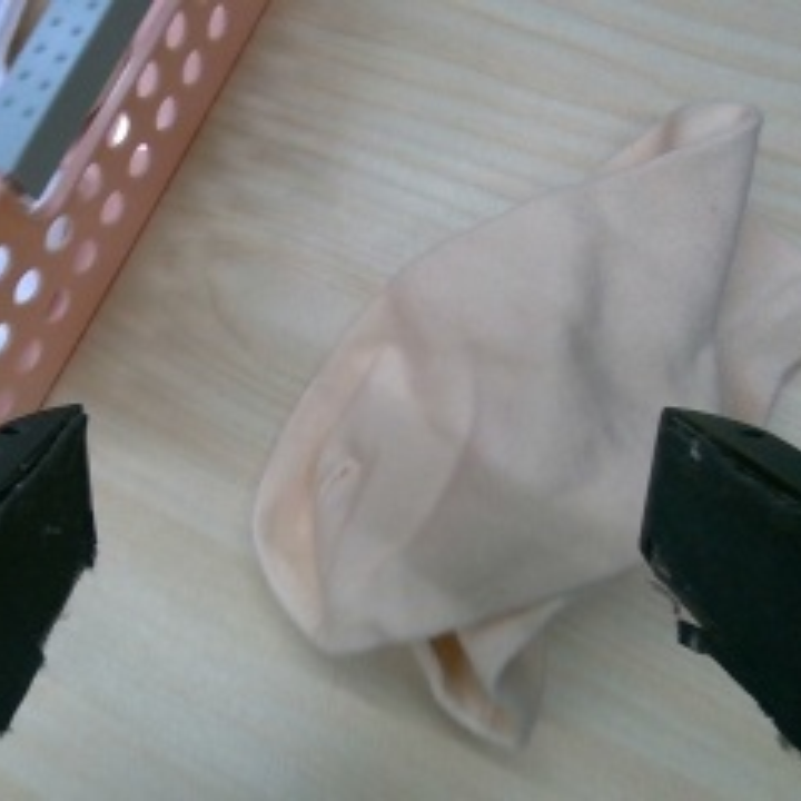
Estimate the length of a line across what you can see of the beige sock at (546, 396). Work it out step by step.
Real size ≈ 16.4 cm
Endpoints: (347, 650), (760, 126)
Size in pixels = √((760 − 347)² + (650 − 126)²) = 667 px
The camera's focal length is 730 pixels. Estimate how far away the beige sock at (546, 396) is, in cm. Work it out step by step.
Distance from the camera = focal length × real size ÷ size in pixels = 730 × 16.4 ÷ 667 = 17.9 cm
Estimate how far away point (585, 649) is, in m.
0.178
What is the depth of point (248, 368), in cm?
20.3
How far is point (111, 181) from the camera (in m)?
0.187
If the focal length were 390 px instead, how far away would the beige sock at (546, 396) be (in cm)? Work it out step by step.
Distance from the camera = focal length × real size ÷ size in pixels = 390 × 16.4 ÷ 667 = 9.6 cm
